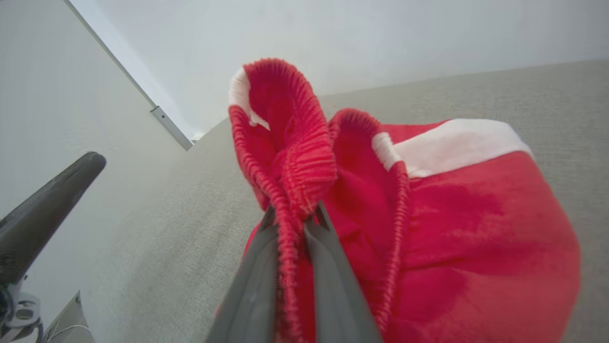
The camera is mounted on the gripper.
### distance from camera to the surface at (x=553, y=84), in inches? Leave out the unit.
8.5

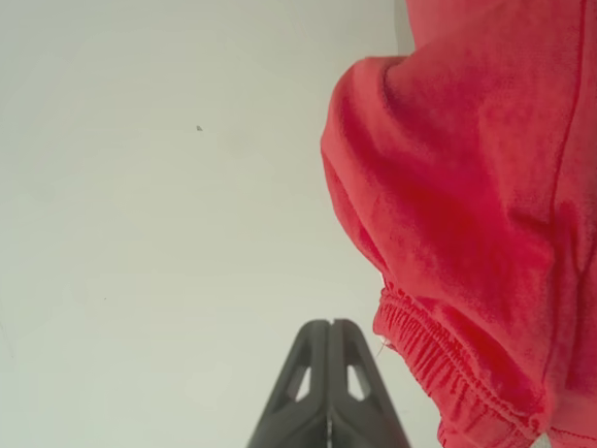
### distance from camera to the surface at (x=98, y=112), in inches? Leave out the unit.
21.8

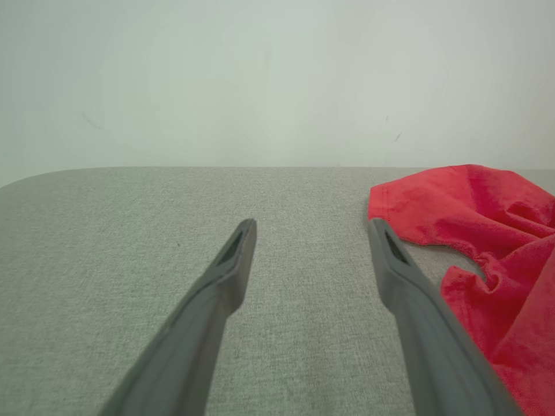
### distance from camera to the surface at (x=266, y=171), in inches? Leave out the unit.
14.2

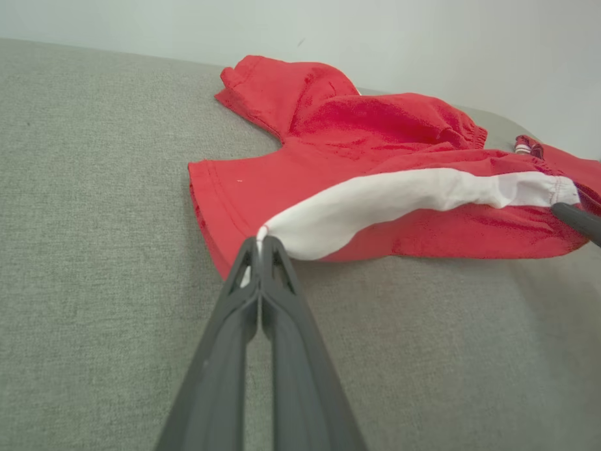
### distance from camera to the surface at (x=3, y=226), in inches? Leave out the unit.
5.8

